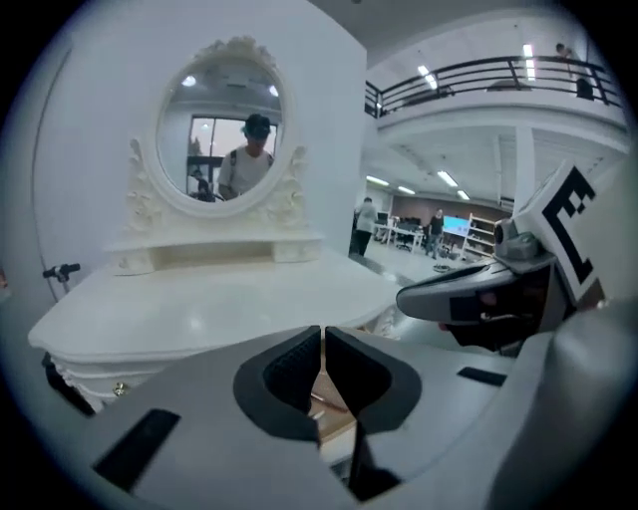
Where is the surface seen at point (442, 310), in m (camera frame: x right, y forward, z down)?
(0.096, 0.096, 0.047)

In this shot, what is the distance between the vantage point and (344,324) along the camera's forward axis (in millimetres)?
259

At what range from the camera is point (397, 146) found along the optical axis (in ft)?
9.410

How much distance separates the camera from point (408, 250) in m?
4.609

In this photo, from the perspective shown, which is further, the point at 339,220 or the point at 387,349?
the point at 339,220

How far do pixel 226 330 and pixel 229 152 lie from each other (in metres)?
0.558

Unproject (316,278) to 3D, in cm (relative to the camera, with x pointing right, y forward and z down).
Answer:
(-1.3, 42.0, 7.5)

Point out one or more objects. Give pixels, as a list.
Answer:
- oval mirror (221, 134)

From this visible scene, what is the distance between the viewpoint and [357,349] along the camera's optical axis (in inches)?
2.74

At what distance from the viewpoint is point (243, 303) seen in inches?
11.12

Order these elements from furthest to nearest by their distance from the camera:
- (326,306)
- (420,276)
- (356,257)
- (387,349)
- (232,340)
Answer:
1. (356,257)
2. (420,276)
3. (326,306)
4. (232,340)
5. (387,349)

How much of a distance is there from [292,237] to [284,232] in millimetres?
77

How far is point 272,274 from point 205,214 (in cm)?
31.0

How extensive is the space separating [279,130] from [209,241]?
471 mm

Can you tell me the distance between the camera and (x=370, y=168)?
4.138m

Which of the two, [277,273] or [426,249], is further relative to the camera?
[426,249]

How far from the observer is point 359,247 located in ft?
12.071

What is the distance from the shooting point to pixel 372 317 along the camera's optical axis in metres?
0.292
